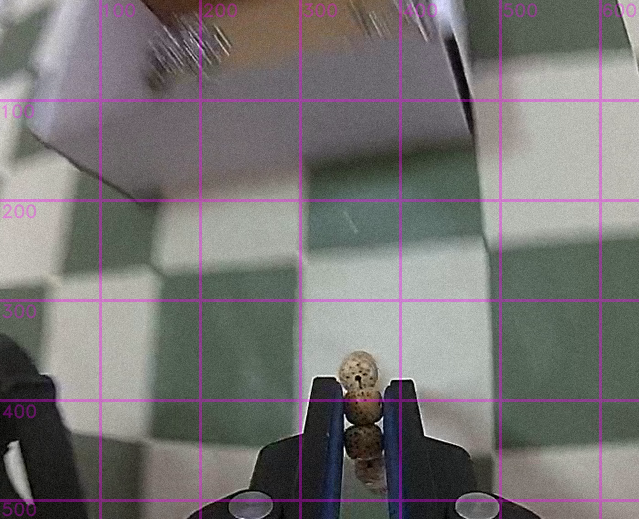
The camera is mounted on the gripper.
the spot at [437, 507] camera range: 79 mm
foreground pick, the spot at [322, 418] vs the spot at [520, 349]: The spot at [322, 418]
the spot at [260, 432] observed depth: 216 mm
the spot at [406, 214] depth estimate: 219 mm
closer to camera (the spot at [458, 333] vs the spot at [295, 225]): The spot at [458, 333]
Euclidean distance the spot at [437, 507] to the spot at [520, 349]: 122 mm
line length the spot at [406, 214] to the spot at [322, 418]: 129 mm
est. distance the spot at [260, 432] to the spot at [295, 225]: 86 mm
